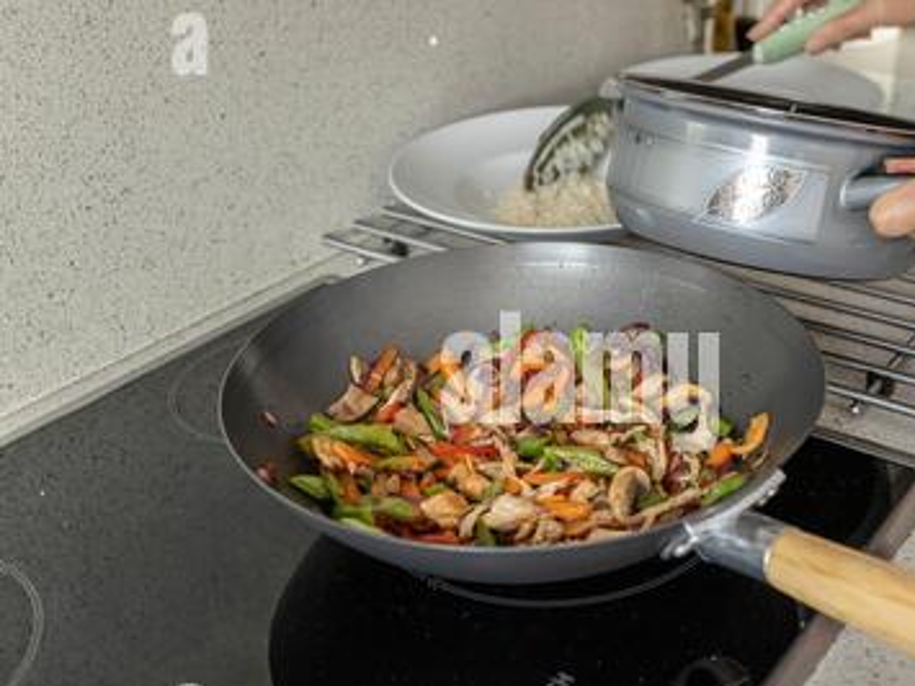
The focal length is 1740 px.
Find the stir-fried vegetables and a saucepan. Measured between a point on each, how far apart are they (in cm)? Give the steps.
Stir-fried vegetables: at (521, 452), depth ≈ 89.8 cm
Saucepan: at (761, 176), depth ≈ 89.3 cm
Offset across the image ≈ 18.8 cm
Depth offset = 89.8 - 89.3 = 0.5 cm
Total distance = sqrt(offset across the image^2 + depth offset^2) = sqrt(18.8^2 + 0.5^2) = 18.8 cm
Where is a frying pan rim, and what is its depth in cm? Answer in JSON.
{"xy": [521, 550], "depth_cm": 75.4}
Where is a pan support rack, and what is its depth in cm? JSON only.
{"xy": [844, 318], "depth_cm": 107.5}
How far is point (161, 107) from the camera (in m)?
1.000
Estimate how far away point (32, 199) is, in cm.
94.4
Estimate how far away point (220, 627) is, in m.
0.825
